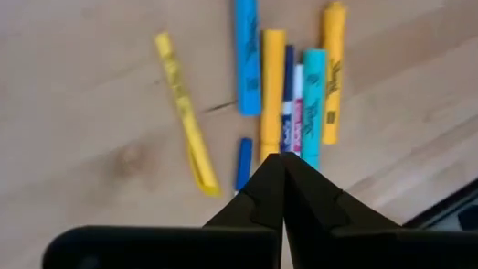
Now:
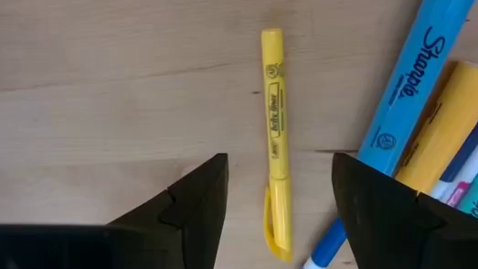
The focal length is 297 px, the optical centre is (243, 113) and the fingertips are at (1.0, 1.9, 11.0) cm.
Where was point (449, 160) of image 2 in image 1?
[282, 88]
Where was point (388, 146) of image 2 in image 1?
[256, 86]
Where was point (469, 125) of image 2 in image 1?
[281, 64]
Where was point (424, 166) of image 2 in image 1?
[272, 95]
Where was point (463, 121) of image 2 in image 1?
[276, 60]
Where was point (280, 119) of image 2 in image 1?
[182, 89]
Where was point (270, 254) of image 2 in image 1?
[205, 196]
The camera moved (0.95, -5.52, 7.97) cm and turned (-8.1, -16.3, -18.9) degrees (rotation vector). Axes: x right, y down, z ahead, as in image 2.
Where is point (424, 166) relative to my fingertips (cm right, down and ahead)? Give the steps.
Same point in image 1: (272, 95)
Lens distortion: small
Corrected for the turn = (272, 95) rotated by (8.1, 16.3, 18.9) degrees = (374, 76)
Shift in y = 76 - 166 = -90 px
Pixels from centre = 76 - 113 = -37 px
Depth = (focal length * move down - pixels from centre * move ahead) / shift = (297 * (-5.52) - (-37) * 7.97) / (-90) = (-1639.44 - (-294.89)) / (-90) = -1344.55 / (-90) = 14.9 cm
Right of the camera = (x - centre x) * depth / focal length = (424 - 243) * 14.9 / 297 = 9.1 cm
Down from the camera = (y - centre y) * depth / focal length = (166 - 113) * 14.9 / 297 = 2.7 cm
Offset = (right, down, depth) - fingertips = (9.1, 2.7, 14.9) - (1.0, 1.9, 11.0) = (8.1, 0.8, 3.9) cm
Between the fingers? no
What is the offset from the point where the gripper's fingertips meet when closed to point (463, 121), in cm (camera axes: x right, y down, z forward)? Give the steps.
Same point in image 1: (276, 60)
Lens distortion: small
Corrected for the turn = (276, 60) rotated by (8.1, 16.3, 18.9) degrees = (394, 40)
Shift in y = 40 - 121 = -81 px
Pixels from centre = 40 - 113 = -73 px
Depth = (focal length * move down - pixels from centre * move ahead) / shift = (297 * (-5.52) - (-73) * 7.97) / (-81) = (-1639.44 - (-581.81)) / (-81) = -1057.63 / (-81) = 13.1 cm
Right of the camera = (x - centre x) * depth / focal length = (463 - 243) * 13.1 / 297 = 9.7 cm
Down from the camera = (y - centre y) * depth / focal length = (121 - 113) * 13.1 / 297 = 0.4 cm
Offset = (right, down, depth) - fingertips = (9.7, 0.4, 13.1) - (1.0, 1.9, 11.0) = (8.7, -1.5, 2.1) cm
Between the fingers? no
